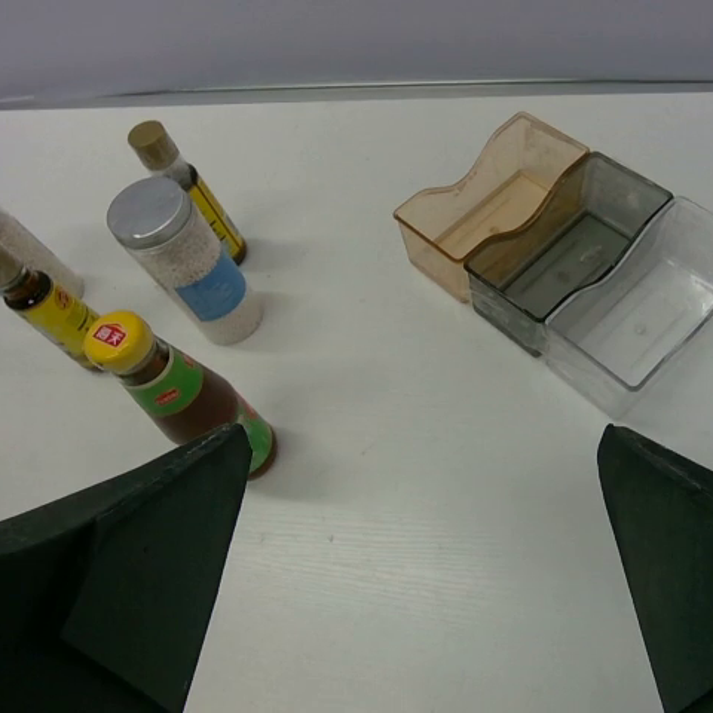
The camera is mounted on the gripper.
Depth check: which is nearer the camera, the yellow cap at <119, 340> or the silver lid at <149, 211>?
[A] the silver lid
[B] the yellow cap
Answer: B
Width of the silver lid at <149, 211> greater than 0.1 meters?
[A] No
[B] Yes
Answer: A
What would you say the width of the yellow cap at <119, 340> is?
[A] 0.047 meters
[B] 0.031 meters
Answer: B
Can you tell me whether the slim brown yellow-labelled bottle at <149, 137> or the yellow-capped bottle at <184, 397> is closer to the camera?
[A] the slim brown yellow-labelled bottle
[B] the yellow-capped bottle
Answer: B
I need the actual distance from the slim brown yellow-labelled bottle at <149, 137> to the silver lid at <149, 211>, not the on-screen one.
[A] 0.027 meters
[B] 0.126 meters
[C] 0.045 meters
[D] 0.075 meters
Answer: D
